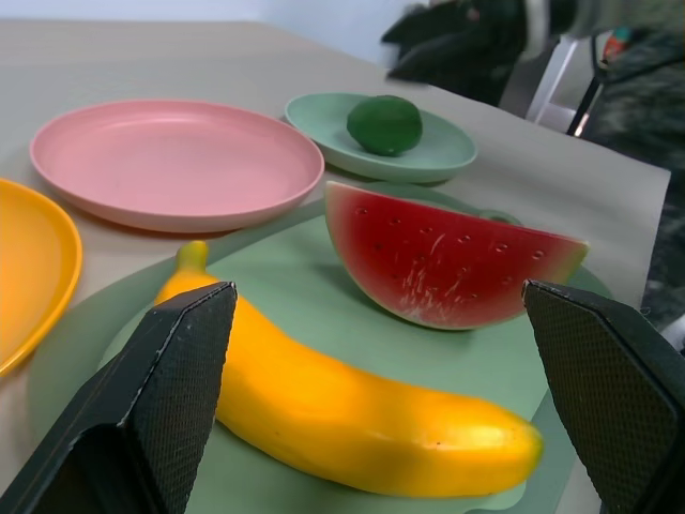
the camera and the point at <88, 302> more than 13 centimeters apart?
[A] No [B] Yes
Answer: [B]
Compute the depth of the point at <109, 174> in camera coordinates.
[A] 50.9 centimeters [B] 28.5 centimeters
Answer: [B]
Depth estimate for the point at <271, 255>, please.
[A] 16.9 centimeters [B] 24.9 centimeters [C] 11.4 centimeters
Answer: [B]
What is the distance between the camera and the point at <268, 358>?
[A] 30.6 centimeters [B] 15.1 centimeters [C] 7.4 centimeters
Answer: [B]
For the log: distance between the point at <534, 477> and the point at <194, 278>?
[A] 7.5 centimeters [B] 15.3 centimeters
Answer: [B]
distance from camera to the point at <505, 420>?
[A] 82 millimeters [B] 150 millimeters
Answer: [B]
